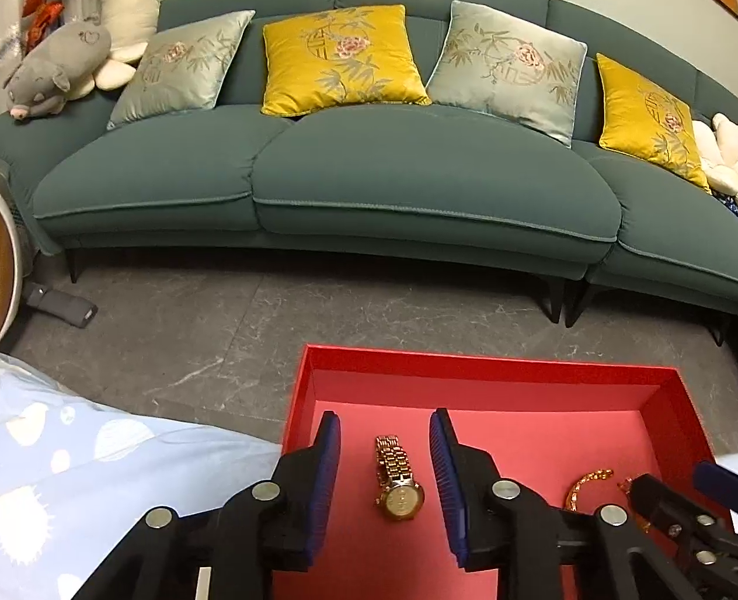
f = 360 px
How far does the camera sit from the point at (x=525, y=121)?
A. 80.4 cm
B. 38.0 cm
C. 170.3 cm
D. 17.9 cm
A. 80.4 cm
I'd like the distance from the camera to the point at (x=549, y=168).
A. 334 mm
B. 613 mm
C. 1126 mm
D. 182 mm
B. 613 mm
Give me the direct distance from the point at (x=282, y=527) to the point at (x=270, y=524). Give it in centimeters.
0.3 cm
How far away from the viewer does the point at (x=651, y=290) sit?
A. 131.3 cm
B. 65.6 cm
B. 65.6 cm
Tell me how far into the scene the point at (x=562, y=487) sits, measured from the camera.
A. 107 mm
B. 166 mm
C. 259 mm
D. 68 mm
B. 166 mm
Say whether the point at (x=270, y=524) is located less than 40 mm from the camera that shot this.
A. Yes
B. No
B. No
